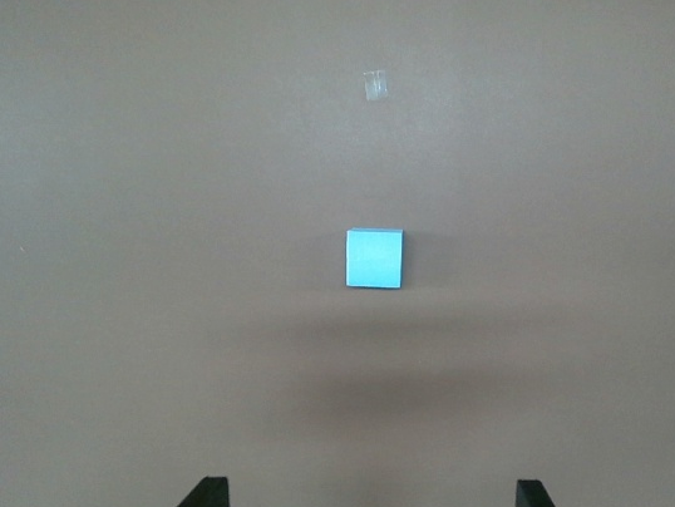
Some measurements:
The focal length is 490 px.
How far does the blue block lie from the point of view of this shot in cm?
Looks like 53.3 cm.
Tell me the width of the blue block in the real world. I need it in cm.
5.9 cm or so.
